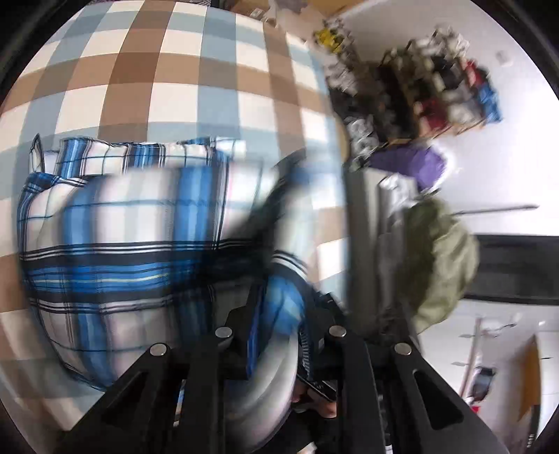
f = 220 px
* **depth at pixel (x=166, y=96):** 162 millimeters
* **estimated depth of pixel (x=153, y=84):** 150 millimeters
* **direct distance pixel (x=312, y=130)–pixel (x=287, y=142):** 63 millimeters
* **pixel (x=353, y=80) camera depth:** 1032 millimeters
